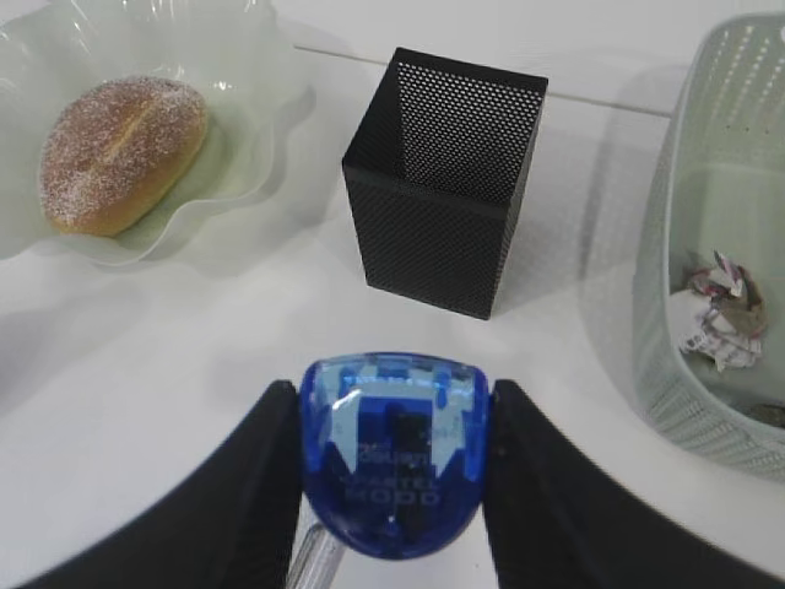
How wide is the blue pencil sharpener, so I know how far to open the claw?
0.032 meters.
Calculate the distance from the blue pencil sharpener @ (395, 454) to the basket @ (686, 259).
0.278 meters.
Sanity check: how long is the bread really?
0.110 meters.
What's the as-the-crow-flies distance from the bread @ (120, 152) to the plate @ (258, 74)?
0.107 meters.
